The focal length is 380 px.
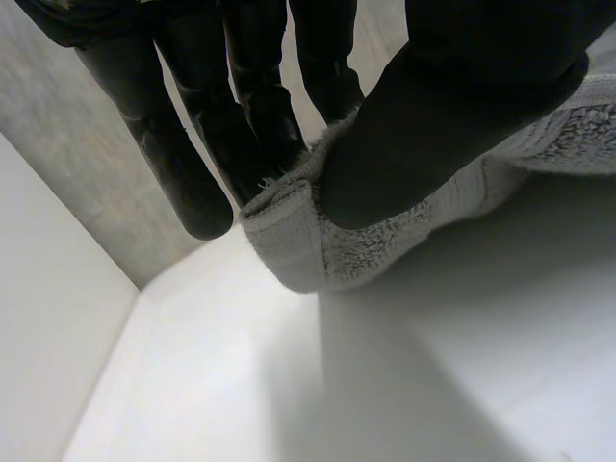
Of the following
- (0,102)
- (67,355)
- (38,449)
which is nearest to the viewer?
(38,449)

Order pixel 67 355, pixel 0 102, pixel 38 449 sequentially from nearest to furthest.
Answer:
pixel 38 449, pixel 67 355, pixel 0 102

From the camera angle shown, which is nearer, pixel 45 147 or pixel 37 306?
pixel 37 306

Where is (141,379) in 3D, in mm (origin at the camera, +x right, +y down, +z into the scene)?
(-161, 141, 363)

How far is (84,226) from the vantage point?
615 millimetres

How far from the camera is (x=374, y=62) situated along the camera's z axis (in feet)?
2.092

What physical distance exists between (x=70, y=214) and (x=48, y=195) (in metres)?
0.042

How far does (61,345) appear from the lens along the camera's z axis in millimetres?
408

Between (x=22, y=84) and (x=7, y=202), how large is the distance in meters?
0.195

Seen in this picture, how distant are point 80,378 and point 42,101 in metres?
0.411

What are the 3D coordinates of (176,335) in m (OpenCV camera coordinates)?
(-0.141, 0.108, 0.402)

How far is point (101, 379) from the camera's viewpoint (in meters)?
0.418

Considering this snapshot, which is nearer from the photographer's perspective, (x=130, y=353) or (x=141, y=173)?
(x=130, y=353)

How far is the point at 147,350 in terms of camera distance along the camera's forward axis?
1.348 ft

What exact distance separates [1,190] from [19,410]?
0.295 meters

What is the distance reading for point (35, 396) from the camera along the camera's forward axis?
343 millimetres

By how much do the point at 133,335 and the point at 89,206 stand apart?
255mm

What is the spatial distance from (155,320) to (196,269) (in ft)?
0.335

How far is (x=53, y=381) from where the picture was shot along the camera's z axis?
1.212 feet

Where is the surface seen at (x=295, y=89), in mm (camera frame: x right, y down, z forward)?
(-23, -239, 623)

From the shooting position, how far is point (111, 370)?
425mm

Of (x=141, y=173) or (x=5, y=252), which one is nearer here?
(x=5, y=252)

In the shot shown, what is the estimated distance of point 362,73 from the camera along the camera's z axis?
0.639 meters
